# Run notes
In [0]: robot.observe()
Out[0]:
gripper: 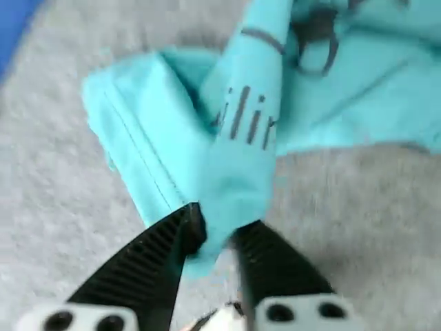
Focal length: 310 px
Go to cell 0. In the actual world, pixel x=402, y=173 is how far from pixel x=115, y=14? approx. 8.0 in
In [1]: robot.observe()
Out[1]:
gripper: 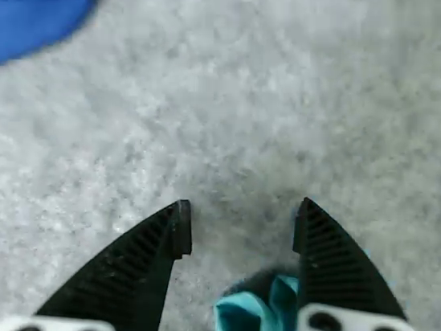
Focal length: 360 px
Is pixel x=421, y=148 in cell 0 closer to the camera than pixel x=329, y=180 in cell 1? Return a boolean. false
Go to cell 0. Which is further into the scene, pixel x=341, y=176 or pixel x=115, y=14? pixel x=341, y=176
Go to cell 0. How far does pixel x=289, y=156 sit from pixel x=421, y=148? approx. 3.3 in
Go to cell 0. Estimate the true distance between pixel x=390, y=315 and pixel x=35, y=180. approx. 11.6 in
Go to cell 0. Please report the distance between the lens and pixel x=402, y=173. approx. 8.2 in
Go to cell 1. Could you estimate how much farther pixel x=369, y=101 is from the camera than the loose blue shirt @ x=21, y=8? approx. 0.9 in
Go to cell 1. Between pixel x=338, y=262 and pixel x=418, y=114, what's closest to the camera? pixel x=338, y=262
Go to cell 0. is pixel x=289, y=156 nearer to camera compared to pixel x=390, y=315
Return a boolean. true
